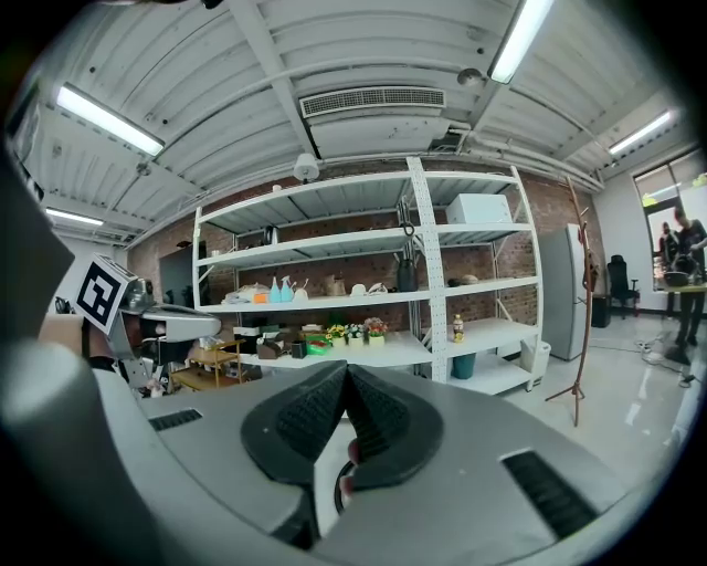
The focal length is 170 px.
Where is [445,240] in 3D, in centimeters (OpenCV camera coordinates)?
(89.2, -39.5, 139.4)

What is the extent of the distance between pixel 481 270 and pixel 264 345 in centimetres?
220.6

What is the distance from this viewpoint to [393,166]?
5.453ft

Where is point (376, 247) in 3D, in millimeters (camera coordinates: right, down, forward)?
(236, -315, 1430)

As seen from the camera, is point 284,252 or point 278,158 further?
point 278,158

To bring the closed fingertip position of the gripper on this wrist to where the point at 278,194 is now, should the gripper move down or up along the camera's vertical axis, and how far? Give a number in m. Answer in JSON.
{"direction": "up", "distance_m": 0.722}

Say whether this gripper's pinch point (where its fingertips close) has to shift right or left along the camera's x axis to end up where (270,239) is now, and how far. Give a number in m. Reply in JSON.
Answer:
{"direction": "left", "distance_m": 0.634}

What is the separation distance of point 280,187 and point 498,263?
2.364 m

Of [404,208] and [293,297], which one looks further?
[404,208]

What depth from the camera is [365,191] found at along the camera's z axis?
1260 mm

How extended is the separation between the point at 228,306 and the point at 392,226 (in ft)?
5.558

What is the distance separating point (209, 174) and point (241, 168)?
1.711 feet

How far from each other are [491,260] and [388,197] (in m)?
1.357

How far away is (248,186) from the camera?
6.021 ft

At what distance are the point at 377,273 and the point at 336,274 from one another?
1.382ft

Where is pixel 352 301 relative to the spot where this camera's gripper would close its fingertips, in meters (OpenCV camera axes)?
(0.031, 0.061, 0.938)

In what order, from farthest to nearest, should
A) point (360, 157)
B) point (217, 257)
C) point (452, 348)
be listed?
point (360, 157) > point (217, 257) > point (452, 348)

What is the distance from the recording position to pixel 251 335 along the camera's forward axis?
1486 mm

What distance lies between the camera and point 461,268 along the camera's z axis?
62.46 inches

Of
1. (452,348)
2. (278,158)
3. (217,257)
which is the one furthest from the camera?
(278,158)

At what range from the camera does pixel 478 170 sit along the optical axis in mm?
1546

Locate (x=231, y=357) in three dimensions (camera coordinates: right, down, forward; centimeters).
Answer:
(-90.1, 57.1, 106.4)

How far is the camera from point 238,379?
122.4 cm

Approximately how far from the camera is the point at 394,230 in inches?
40.00

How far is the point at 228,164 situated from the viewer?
1.687m

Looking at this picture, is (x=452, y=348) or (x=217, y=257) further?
(x=217, y=257)

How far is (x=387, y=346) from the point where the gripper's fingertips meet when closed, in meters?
1.263
